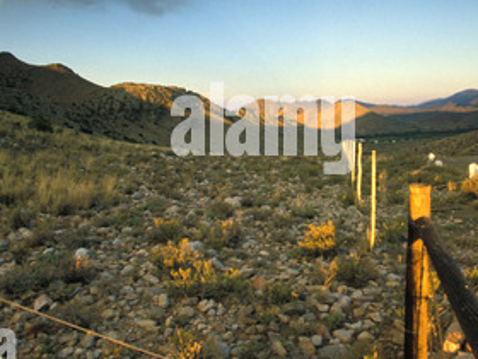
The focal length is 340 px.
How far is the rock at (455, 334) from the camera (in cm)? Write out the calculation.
Edge pixels: (456, 320), (448, 353)
True span ≈ 38.0 cm
Span in pixels = sqrt((456 - 448)^2 + (353 - 320)^2) = 34 px
Distance from the camera = focal length * true span / span in pixels = 340 * 38.0 / 34 = 380.0 cm
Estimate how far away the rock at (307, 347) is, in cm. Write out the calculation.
Edge pixels: (297, 340), (321, 340)
True span ≈ 27.2 cm
Span in pixels = 321 - 297 = 24 px
Distance from the camera = focal length * true span / span in pixels = 340 * 27.2 / 24 = 385.3 cm
